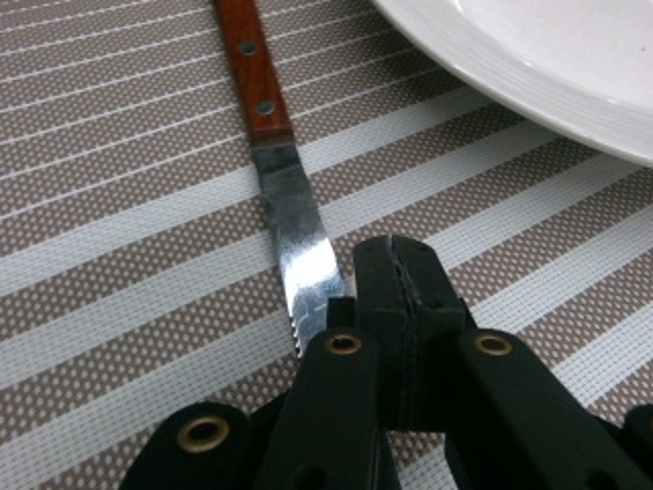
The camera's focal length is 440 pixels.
How much farther into the scene does the riveted reddish wooden handle near (x=256, y=82) lie than the brown-and-white striped woven placemat near (x=103, y=256), in meters? Round it.
Answer:
0.03
what is distance of the round white ceramic plate near (x=631, y=82) to the camera
In meters, please. Round it.
Answer:
0.15
Estimate the true distance between the riveted reddish wooden handle near (x=256, y=82) and the round white ceramic plate near (x=631, y=82). In meters, please. Round it.
Answer:
0.13
distance from camera to pixel (x=456, y=107), in meters? Round it.
Answer:
0.15
What's the range from the camera to pixel (x=201, y=333), in meters? Round it.
Answer:
0.11
What's the depth to pixel (x=107, y=197), in meters? Round it.
Answer:
0.13
Can you tell if pixel (x=3, y=329) is closer to the camera than pixel (x=478, y=197)? (yes/no)
Answer:
yes
